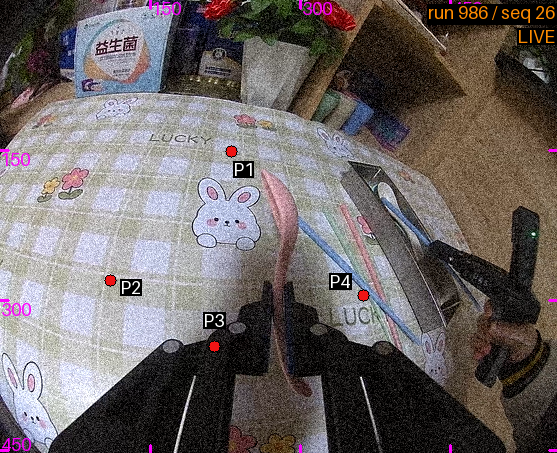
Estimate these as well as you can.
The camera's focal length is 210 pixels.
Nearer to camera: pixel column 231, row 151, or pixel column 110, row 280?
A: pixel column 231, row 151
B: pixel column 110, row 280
B
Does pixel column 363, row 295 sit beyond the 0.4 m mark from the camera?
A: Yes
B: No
B
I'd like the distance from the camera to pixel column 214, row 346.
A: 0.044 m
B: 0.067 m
B
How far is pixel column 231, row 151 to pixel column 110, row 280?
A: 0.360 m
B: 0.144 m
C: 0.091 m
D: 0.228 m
D
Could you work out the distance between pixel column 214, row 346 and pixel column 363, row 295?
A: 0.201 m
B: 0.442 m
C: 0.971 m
A
